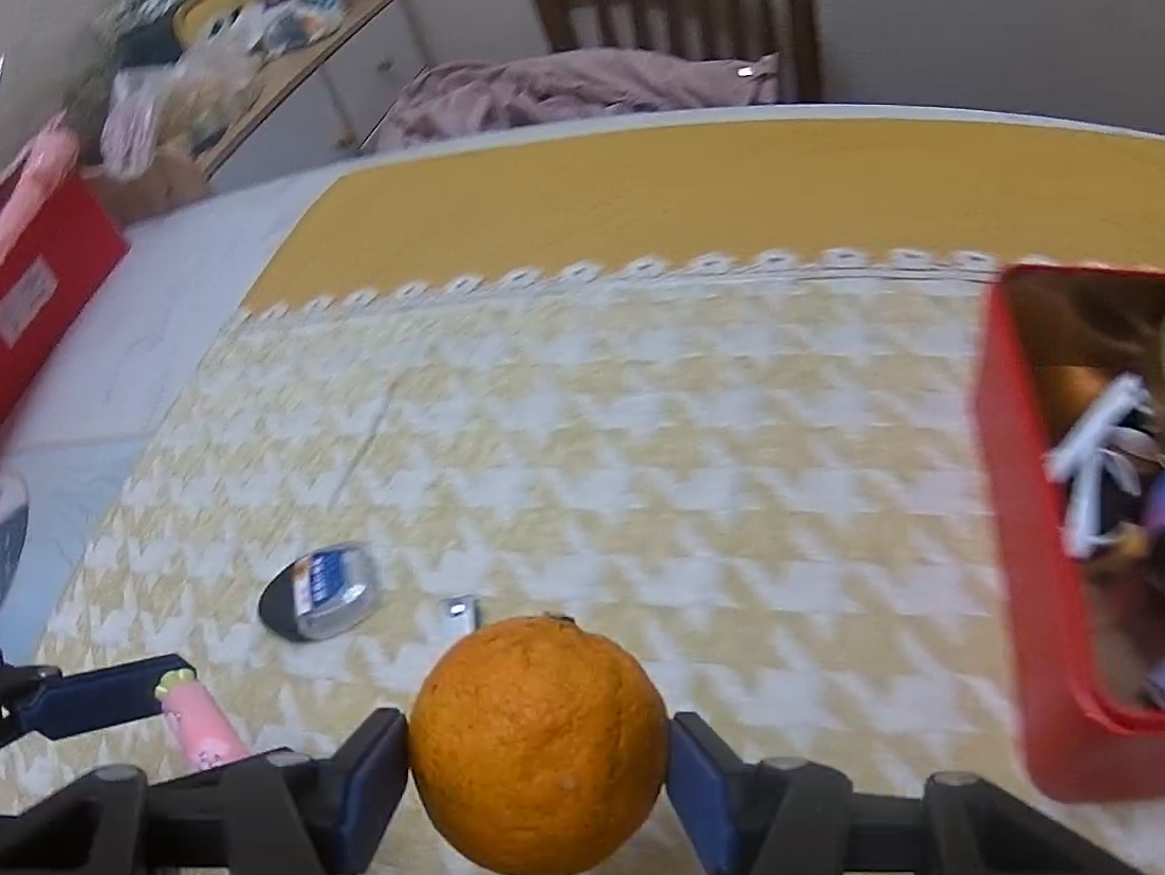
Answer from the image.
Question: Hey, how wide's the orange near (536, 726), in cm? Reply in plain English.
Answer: For the orange near (536, 726), the width is 4.5 centimetres.

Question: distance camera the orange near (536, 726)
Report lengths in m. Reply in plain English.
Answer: The range from the camera to the orange near (536, 726) is 0.123 metres.

